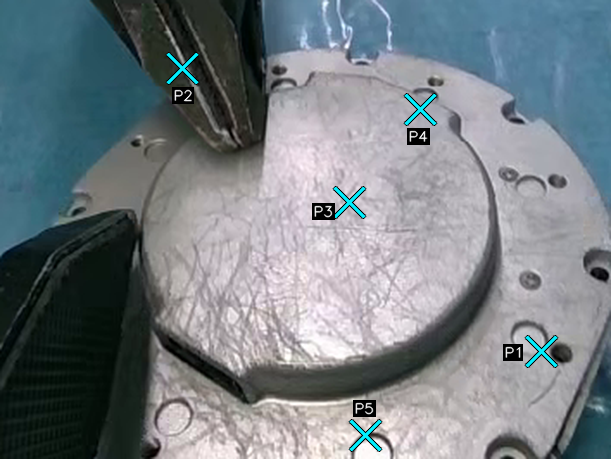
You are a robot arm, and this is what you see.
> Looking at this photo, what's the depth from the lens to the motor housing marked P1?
9.3 cm
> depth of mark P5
8.7 cm
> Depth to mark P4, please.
11.8 cm
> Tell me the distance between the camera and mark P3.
10.4 cm
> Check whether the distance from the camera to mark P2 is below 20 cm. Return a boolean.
true
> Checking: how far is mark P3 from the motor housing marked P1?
3.4 cm
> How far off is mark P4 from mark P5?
5.7 cm
